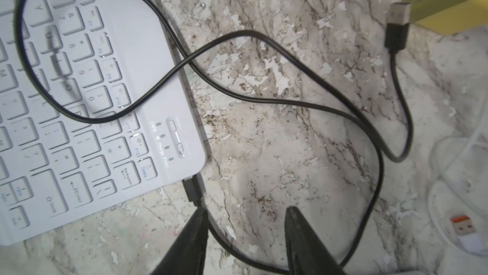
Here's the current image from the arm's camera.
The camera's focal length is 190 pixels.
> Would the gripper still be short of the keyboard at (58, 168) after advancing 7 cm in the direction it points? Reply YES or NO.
NO.
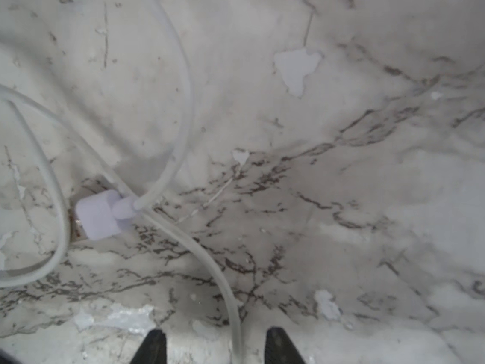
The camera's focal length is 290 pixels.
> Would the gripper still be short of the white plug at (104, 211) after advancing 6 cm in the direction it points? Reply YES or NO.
NO.
